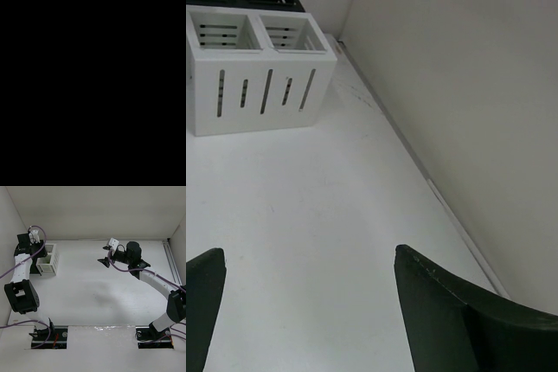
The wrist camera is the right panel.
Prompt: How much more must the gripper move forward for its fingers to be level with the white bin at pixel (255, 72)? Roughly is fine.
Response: 33cm

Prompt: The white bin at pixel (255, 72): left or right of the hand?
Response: left

